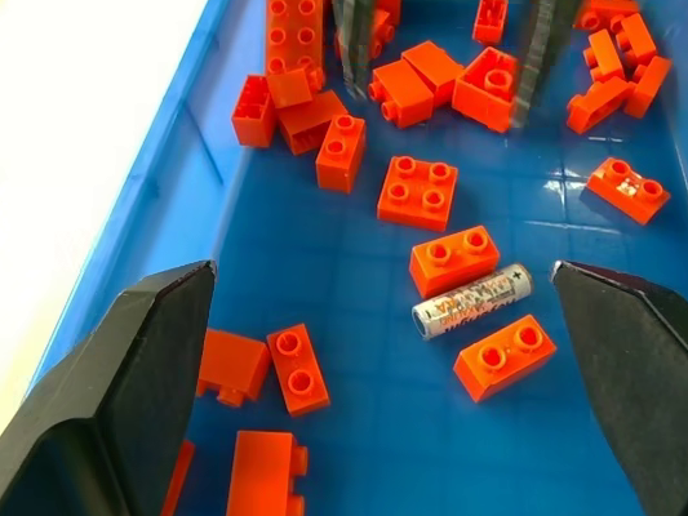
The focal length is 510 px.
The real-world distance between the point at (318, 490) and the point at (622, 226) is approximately 6.6in.
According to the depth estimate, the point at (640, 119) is 9.9in from the camera.
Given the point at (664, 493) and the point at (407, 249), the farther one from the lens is the point at (407, 249).
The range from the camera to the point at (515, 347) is 6.9in.
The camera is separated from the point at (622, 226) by 8.7in.
